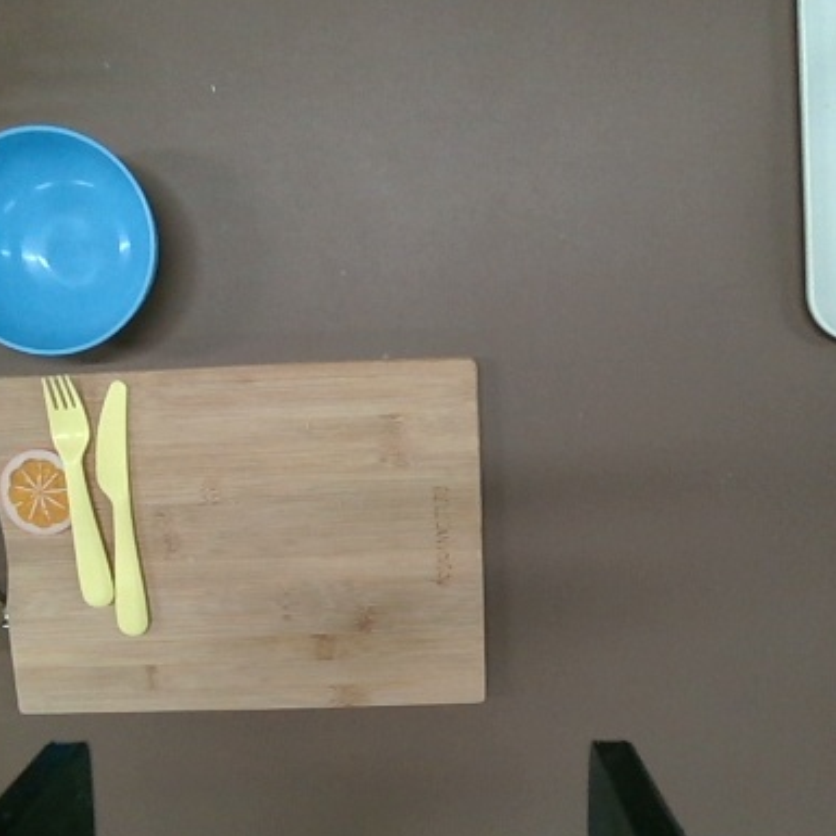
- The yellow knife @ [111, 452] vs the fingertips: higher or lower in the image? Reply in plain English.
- The yellow knife @ [111, 452] is higher in the image.
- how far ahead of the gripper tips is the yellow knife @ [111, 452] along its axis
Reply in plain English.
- Measured along the approach axis, the fingertips are short of the yellow knife @ [111, 452] by 395 millimeters.
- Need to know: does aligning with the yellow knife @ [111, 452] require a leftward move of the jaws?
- yep
